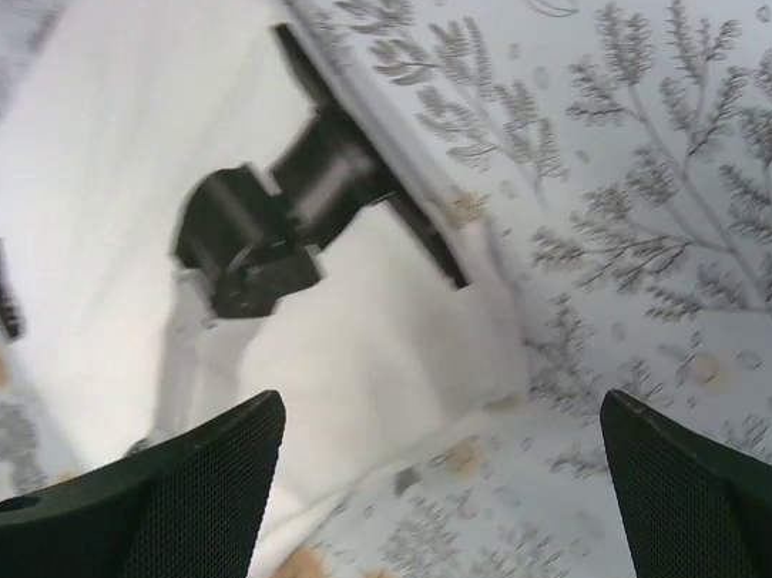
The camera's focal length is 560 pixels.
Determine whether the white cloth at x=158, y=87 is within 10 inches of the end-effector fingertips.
Yes
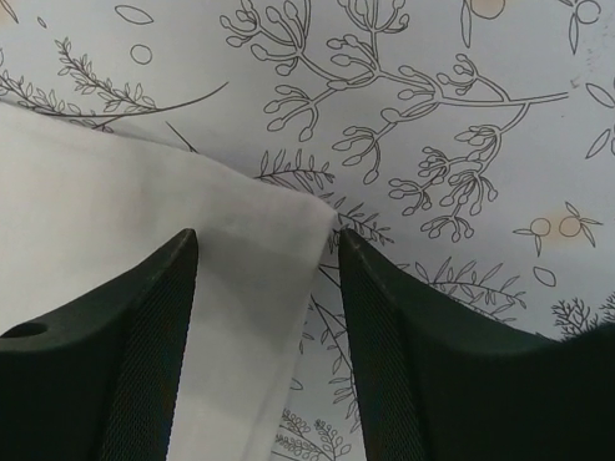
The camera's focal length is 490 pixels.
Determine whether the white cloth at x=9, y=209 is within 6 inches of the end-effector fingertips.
Yes
